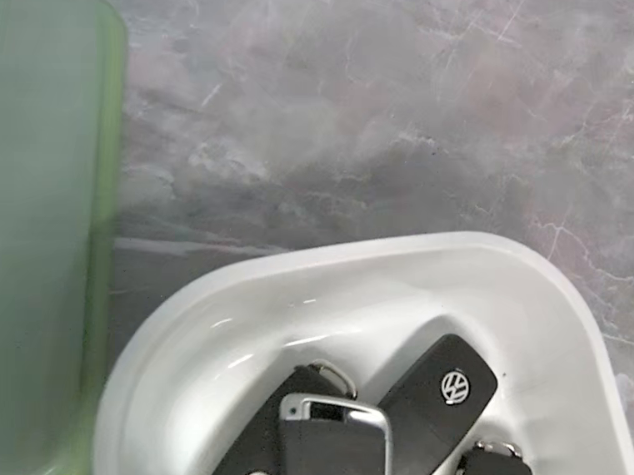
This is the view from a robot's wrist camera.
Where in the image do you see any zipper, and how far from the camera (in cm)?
This photo doesn't show any zipper.
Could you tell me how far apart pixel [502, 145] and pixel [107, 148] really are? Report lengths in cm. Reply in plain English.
17.6 centimeters
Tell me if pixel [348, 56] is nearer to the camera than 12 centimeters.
no
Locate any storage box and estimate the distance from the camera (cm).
[552, 363], 20.5 centimeters
